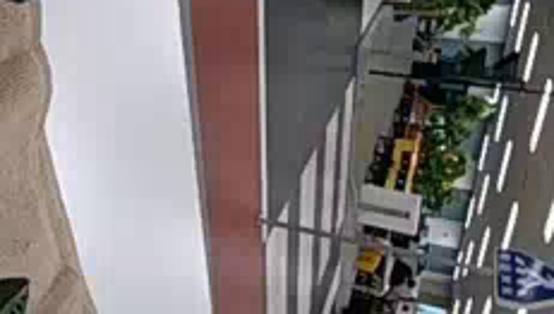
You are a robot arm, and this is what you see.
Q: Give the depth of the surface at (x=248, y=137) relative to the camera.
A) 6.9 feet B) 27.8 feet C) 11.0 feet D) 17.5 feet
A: C
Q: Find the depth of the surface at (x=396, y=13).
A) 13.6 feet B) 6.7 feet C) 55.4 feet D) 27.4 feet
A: D
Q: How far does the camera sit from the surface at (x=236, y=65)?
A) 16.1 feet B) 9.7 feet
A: B
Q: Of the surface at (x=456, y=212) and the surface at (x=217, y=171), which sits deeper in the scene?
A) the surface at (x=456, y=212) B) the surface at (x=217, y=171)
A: A
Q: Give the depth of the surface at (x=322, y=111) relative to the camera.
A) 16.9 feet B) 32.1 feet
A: A
